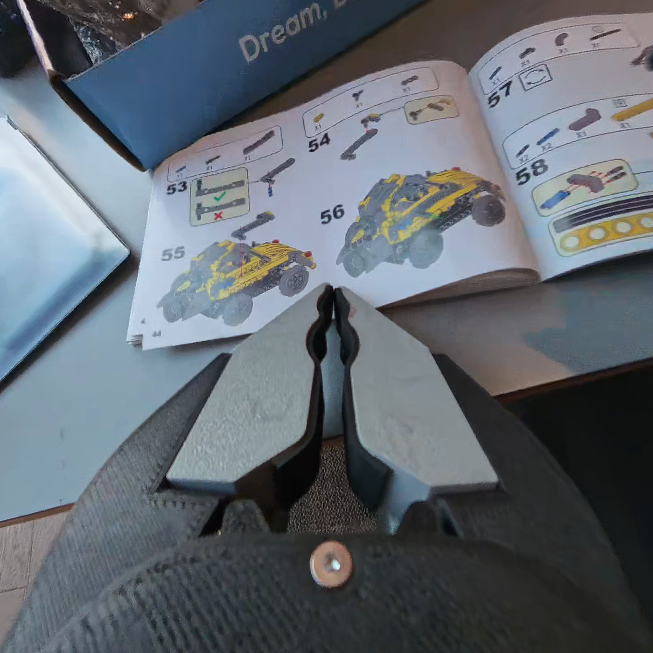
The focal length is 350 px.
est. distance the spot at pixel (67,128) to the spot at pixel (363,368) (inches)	11.4
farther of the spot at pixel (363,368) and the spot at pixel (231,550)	spot at pixel (363,368)
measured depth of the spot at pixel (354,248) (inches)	6.1
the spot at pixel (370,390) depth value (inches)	3.3
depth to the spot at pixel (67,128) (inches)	9.8
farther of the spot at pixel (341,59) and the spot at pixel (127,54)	spot at pixel (341,59)
